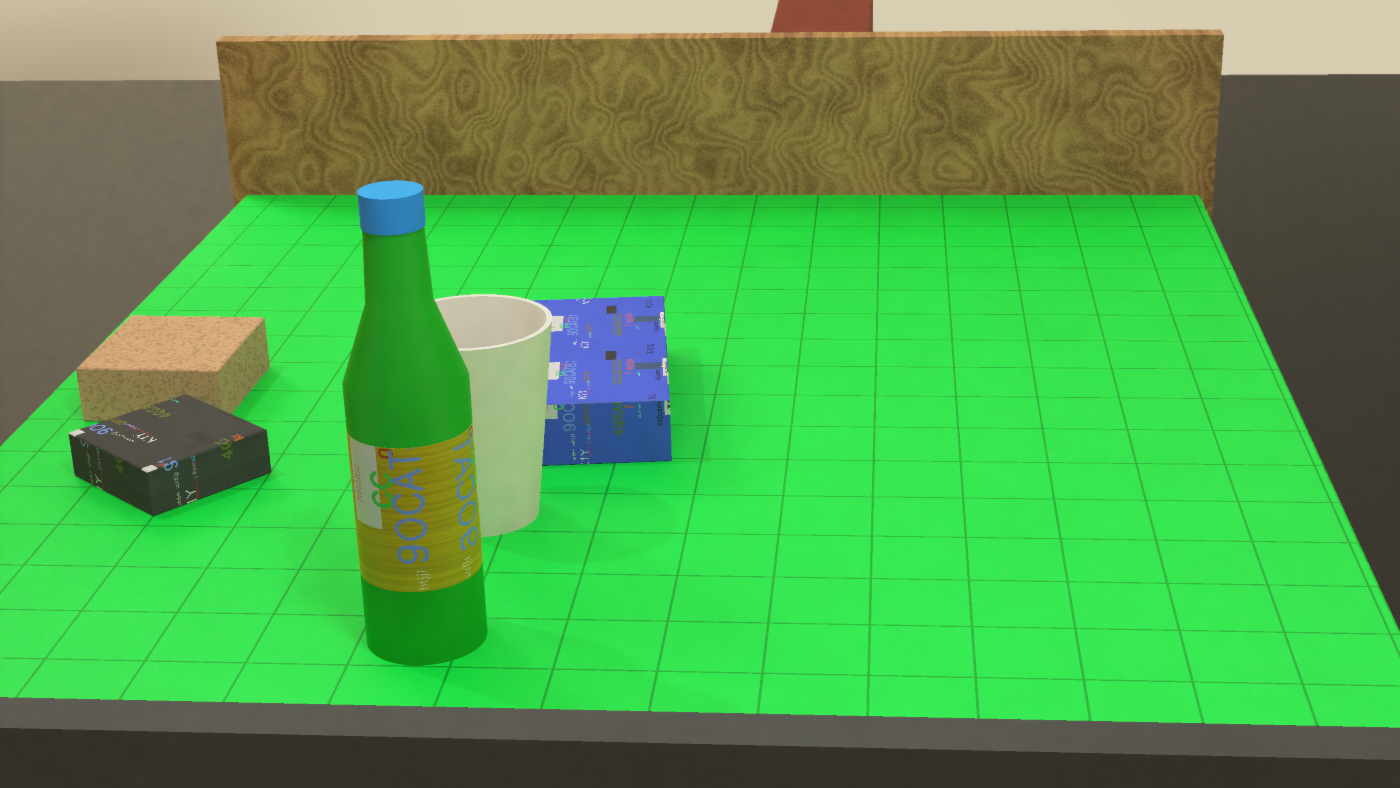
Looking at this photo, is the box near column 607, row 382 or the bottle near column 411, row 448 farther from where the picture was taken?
the box
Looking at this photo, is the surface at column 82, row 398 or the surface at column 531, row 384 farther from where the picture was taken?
the surface at column 82, row 398
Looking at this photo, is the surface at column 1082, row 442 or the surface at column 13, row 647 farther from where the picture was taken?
the surface at column 1082, row 442
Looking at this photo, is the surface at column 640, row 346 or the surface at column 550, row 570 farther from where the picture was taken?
the surface at column 640, row 346
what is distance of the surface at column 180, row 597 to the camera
110.2 centimetres
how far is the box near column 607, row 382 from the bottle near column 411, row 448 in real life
28.7 centimetres
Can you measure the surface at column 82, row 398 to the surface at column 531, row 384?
35.1 centimetres
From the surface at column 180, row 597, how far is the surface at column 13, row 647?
8.8 centimetres
